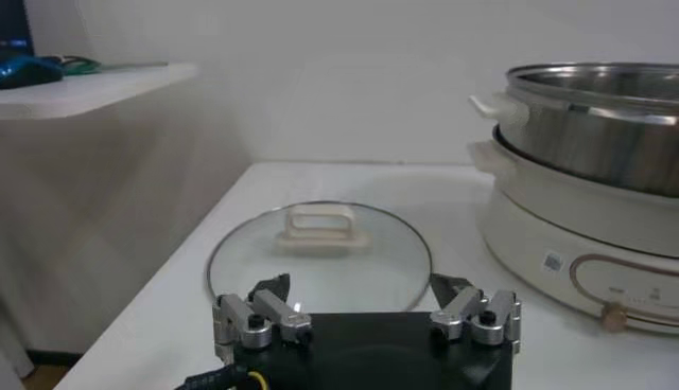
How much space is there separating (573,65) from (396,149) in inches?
13.29

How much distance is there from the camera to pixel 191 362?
0.320m

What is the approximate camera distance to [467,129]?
0.698m

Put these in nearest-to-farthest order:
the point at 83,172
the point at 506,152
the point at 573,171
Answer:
the point at 573,171, the point at 506,152, the point at 83,172

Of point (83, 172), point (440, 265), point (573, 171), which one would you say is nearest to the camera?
point (573, 171)

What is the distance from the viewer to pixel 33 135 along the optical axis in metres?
0.785

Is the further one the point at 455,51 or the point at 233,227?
the point at 455,51

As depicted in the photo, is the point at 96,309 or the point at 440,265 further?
the point at 96,309

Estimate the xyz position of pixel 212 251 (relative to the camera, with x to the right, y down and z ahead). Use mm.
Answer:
(-175, 71, 467)

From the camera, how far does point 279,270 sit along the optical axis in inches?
17.01

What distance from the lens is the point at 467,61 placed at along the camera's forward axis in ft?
2.101

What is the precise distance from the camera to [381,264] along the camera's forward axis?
0.438 metres

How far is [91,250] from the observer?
92.2 cm

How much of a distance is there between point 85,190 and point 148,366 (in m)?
0.708

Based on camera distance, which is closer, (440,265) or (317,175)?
(440,265)

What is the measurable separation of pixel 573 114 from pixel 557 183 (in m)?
0.065

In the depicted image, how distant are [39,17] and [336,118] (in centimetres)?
60.5

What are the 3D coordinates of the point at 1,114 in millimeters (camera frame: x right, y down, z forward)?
(-312, -76, 316)

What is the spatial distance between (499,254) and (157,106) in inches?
27.95

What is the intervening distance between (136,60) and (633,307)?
0.865 meters

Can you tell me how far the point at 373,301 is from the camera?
384 mm

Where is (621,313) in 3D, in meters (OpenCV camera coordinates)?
(0.256, 0.106, 0.317)

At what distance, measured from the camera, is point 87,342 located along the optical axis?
110.3 centimetres
